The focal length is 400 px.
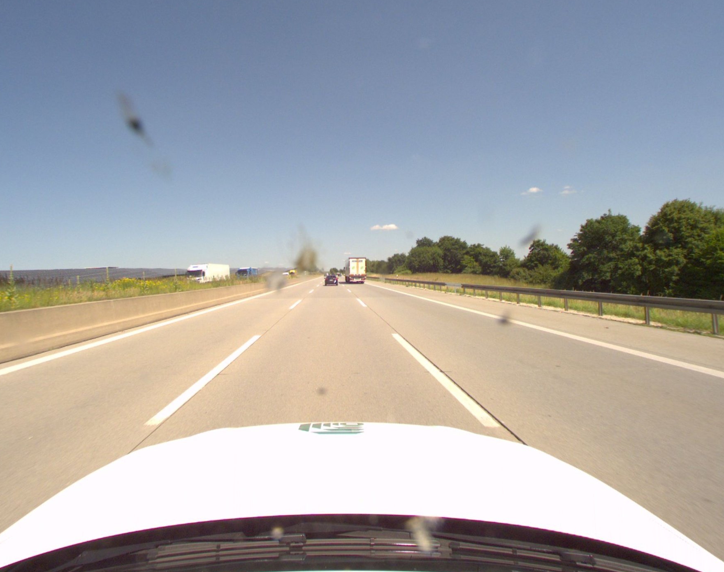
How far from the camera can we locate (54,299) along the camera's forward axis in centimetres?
915

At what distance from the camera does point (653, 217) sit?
5152cm

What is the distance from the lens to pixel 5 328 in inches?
277

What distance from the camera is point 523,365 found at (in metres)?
6.80

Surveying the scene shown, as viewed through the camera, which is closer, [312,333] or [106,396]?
[106,396]

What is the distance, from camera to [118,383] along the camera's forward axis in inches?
218

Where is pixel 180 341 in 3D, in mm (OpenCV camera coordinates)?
(-4375, 1306, 9199)

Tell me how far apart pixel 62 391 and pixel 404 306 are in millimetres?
15008

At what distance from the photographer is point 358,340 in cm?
919

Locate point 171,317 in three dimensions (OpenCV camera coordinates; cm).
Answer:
(-728, 118, 1457)

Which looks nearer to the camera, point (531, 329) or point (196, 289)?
point (531, 329)

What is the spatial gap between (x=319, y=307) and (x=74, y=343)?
11.2 metres

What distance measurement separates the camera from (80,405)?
15.0 feet

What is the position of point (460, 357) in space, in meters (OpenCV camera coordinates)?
(1.71, 1.26, 7.41)

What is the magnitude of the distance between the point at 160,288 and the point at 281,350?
33.7ft

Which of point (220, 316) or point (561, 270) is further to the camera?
point (561, 270)

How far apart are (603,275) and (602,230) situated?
5.85m

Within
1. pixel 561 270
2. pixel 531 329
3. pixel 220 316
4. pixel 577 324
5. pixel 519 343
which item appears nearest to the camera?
pixel 519 343

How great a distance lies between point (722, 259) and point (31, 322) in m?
53.8

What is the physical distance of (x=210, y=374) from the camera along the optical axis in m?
6.13

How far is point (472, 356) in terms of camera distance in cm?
757

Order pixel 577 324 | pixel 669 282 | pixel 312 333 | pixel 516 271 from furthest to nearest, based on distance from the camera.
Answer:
pixel 516 271, pixel 669 282, pixel 577 324, pixel 312 333

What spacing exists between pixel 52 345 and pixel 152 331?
3.02m
